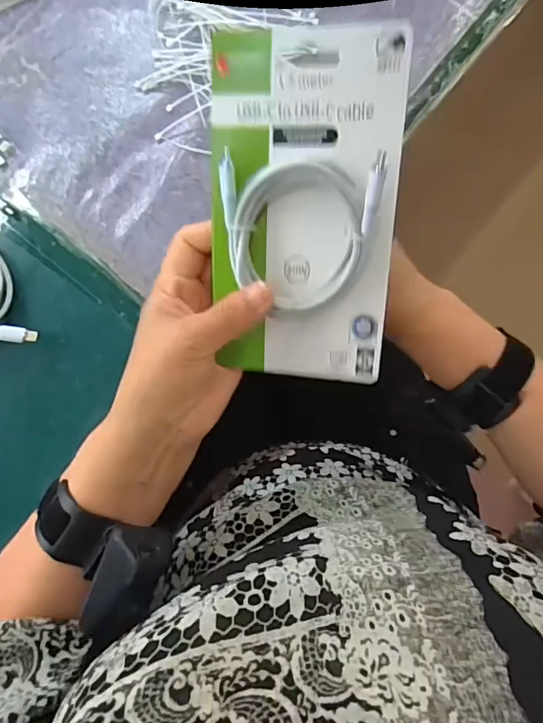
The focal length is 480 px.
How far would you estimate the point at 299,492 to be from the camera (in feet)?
1.074

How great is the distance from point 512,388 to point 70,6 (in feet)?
1.494

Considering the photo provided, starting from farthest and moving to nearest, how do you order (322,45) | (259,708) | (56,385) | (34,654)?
(56,385)
(34,654)
(322,45)
(259,708)

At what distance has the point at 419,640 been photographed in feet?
0.631

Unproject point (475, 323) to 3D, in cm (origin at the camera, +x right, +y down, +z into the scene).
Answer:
(13.3, -2.5, 31.4)

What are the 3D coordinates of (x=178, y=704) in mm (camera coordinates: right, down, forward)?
(-36, 131, 185)

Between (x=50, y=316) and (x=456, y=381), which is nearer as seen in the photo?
(x=456, y=381)

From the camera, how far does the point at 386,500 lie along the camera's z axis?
11.93 inches

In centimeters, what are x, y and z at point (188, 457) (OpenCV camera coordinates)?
(-5.2, 6.0, 30.2)

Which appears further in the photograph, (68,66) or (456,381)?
(68,66)

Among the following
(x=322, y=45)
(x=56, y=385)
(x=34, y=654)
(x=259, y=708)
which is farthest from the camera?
(x=56, y=385)

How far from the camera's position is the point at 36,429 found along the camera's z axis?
0.383 m

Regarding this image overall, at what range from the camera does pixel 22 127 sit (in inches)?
15.46

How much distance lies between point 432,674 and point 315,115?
0.258m

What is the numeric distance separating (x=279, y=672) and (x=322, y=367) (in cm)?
15.7

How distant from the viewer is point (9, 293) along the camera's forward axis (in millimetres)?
388

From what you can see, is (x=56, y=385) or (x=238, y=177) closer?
(x=238, y=177)

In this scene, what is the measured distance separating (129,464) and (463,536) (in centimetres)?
18.2

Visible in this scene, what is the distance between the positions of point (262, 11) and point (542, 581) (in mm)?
436

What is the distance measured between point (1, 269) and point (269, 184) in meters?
0.254

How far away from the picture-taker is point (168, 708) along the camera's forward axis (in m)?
0.183

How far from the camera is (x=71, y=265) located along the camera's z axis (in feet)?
1.282

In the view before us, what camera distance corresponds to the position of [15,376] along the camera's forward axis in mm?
392
